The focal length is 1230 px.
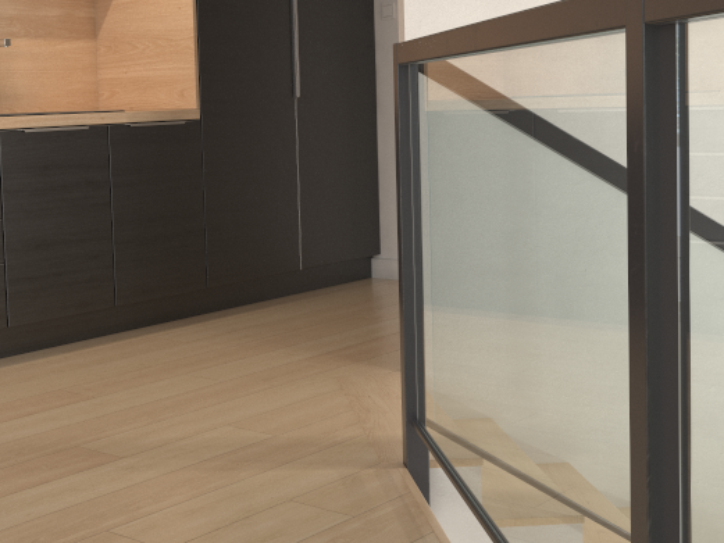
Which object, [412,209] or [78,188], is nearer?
[412,209]

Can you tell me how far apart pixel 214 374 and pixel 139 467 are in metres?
1.00

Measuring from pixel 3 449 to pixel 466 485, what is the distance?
1334mm

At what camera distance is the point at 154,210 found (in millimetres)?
4742

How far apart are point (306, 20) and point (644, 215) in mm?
4201

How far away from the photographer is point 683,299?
134 centimetres

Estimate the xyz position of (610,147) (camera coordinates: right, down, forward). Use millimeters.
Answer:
(300, -151, 1525)

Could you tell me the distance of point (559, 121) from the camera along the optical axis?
1.72 metres

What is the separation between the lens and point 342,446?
3160 millimetres

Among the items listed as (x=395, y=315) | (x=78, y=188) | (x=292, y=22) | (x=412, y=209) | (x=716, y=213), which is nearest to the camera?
(x=716, y=213)

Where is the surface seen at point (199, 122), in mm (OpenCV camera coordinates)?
(-653, -598, 4905)

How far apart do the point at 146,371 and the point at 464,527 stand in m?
1.38

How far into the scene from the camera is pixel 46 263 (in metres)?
4.33

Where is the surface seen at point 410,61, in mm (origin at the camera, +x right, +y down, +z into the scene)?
(105, -456, 2674)

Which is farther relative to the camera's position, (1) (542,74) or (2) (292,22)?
(2) (292,22)

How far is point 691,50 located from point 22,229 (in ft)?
10.9

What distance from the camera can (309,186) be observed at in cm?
549

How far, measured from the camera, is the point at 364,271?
19.5 ft

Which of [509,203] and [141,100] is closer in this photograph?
[509,203]

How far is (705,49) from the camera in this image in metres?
1.24

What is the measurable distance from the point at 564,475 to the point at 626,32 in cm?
69

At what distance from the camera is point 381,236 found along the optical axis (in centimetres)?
595

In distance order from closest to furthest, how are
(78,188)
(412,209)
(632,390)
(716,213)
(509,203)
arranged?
(716,213) → (632,390) → (509,203) → (412,209) → (78,188)
